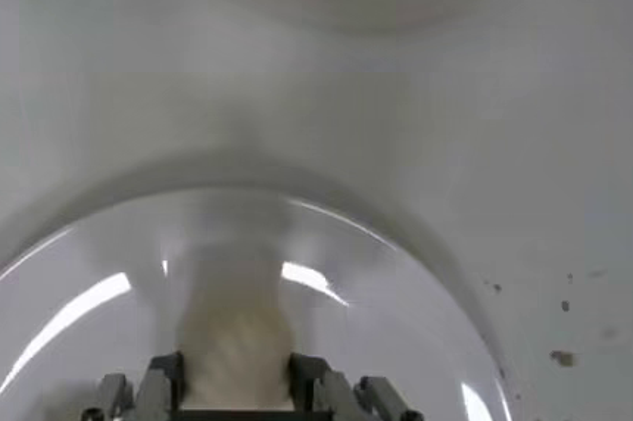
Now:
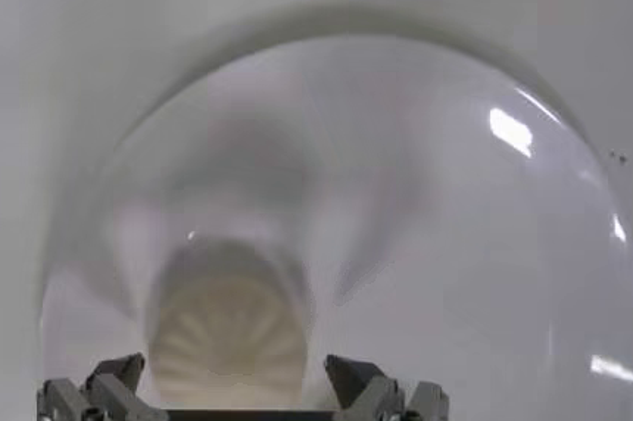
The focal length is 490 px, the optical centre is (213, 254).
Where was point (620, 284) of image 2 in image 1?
[500, 415]
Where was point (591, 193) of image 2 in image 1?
[462, 326]
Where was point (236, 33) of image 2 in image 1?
[104, 174]
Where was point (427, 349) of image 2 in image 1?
out of view
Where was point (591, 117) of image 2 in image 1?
[463, 246]
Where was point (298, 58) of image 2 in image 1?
[156, 204]
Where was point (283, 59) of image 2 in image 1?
[141, 206]
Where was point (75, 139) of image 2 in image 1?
out of view
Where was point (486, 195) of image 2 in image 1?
[360, 327]
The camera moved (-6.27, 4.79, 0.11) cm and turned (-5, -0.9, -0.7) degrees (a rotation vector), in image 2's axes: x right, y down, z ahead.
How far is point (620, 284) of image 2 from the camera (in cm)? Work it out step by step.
Match in image 1: (500, 415)
Lens distortion: small
Without the rotation = (500, 415) rotated by (5, 0.9, 0.7) degrees = (501, 374)
Parallax in x = 501 - 620 = -119 px
Pixels from centre = 501 - 213 = 288 px
Depth = (focal length * move right - pixels from centre * move ahead) / parallax = (490 * (-6.27) - 288 * 0.11) / (-119) = (-3072.3 - 31.68) / (-119) = -3103.98 / (-119) = 26.1 cm
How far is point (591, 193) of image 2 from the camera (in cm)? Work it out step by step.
Match in image 1: (462, 326)
Lens distortion: small
Without the rotation = (462, 326) rotated by (5, 0.9, 0.7) degrees = (469, 286)
Parallax in x = 469 - 591 = -122 px
Pixels from centre = 469 - 213 = 256 px
Depth = (focal length * move right - pixels from centre * move ahead) / parallax = (490 * (-6.27) - 256 * 0.11) / (-122) = (-3072.3 - 28.16) / (-122) = -3100.46 / (-122) = 25.4 cm
